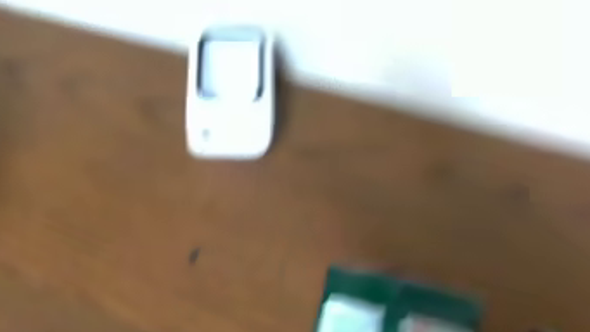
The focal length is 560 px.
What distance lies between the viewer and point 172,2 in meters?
0.659

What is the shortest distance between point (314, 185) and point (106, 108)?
0.864ft

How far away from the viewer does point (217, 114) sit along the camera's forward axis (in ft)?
1.888

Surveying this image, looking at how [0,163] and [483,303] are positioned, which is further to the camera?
[0,163]

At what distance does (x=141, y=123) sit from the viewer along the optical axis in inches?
25.22

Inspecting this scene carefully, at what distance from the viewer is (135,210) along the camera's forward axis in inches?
22.51

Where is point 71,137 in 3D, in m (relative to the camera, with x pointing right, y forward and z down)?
(-0.256, 0.620, -0.033)

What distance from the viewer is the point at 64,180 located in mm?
584

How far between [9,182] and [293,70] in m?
0.354

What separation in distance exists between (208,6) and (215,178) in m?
0.205

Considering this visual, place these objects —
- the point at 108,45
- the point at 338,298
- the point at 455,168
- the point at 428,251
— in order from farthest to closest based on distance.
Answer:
the point at 108,45, the point at 455,168, the point at 428,251, the point at 338,298

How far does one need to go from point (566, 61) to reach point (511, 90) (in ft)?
0.201

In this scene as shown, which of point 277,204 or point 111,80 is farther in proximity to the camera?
point 111,80

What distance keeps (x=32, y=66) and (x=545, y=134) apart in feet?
2.021

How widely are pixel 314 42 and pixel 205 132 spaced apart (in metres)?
0.171

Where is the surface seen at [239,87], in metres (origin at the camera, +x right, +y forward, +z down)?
(-0.059, 0.588, -0.082)

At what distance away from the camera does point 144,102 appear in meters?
0.659

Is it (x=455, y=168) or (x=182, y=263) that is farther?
(x=455, y=168)

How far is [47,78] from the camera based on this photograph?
670 mm

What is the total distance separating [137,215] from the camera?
568mm

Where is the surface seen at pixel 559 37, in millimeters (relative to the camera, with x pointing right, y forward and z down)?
(247, 566, -121)

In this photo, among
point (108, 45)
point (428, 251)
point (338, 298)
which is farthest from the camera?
point (108, 45)

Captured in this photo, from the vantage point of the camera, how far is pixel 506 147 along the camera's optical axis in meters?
0.666
